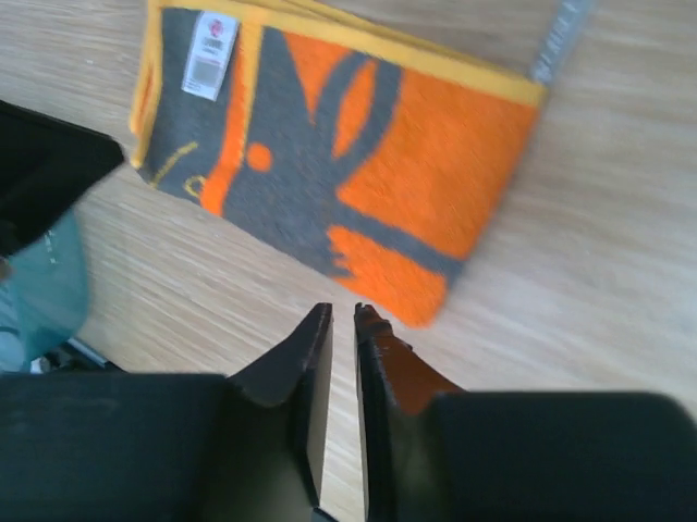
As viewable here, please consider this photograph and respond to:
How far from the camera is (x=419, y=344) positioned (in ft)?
0.825

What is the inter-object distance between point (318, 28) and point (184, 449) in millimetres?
228

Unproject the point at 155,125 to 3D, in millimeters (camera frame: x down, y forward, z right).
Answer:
(-94, 294, -135)

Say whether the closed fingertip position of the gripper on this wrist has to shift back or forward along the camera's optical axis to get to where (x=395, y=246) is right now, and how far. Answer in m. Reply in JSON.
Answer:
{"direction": "forward", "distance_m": 0.077}

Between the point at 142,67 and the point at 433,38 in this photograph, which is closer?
the point at 433,38

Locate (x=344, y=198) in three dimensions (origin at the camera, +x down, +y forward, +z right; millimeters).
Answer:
(-34, 235, -3)

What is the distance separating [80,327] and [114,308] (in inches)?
2.70

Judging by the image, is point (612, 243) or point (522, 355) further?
point (522, 355)

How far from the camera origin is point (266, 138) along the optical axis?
0.253 m

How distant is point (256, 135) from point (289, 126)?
0.084ft

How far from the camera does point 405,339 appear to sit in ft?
0.840

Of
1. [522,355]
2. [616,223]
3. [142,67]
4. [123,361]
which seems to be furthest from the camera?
[123,361]

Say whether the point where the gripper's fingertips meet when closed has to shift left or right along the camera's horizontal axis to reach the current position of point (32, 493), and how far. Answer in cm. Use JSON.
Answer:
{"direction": "left", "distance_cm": 1.9}

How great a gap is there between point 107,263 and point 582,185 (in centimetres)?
40.4

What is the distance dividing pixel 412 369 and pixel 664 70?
0.164m

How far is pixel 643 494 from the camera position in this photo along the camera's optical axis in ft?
0.096

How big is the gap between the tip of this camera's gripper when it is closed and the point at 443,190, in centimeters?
8.8

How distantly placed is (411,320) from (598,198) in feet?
0.356

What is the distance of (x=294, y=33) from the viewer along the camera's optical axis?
22.4cm

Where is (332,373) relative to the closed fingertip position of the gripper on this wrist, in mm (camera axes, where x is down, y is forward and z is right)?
(60, 144, -9)

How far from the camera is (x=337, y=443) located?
310 millimetres

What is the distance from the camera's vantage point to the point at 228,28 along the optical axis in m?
0.244

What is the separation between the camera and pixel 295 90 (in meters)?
0.233

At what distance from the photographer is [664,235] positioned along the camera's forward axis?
0.579 feet

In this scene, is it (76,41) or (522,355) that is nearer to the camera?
(522,355)

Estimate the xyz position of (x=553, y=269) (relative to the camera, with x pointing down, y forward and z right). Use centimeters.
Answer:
(0.4, 20.2, 9.7)

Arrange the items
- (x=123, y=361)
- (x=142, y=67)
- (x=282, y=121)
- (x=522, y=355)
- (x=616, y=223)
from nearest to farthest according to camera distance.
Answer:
(x=616, y=223), (x=522, y=355), (x=282, y=121), (x=142, y=67), (x=123, y=361)
